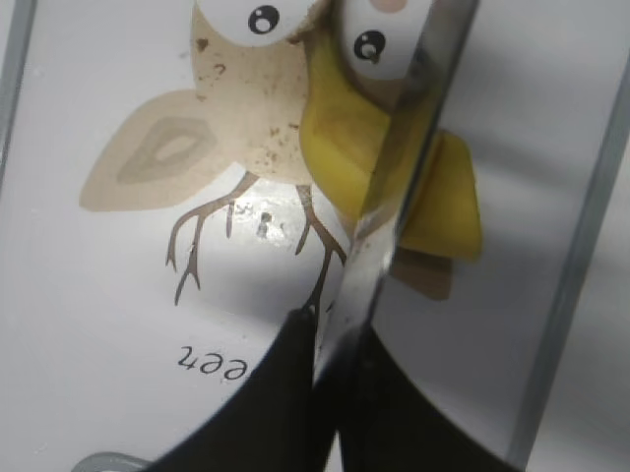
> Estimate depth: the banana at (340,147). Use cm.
Somewhere near 13.9 centimeters.
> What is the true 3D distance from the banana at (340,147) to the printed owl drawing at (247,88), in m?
roughly 0.046 meters
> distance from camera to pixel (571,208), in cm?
Roughly 16.6 centimeters from the viewpoint.
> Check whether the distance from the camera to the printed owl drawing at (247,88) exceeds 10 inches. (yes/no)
No.
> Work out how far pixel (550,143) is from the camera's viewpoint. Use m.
It's roughly 0.163 meters from the lens.
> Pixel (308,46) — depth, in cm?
15.9 centimeters, roughly.
